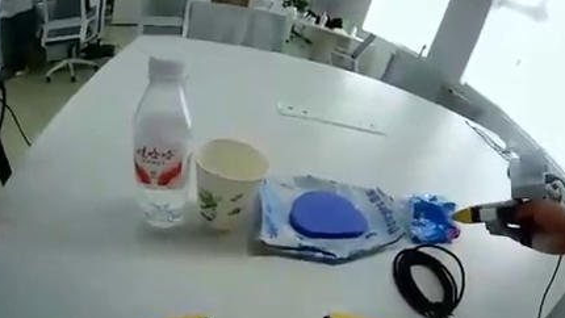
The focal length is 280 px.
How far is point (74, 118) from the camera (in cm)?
39.1
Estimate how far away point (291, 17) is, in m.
2.91
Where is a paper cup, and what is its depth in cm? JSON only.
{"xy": [230, 166], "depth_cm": 28.6}
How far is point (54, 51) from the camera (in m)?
2.16
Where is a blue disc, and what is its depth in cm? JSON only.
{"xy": [321, 213], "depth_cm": 34.8}
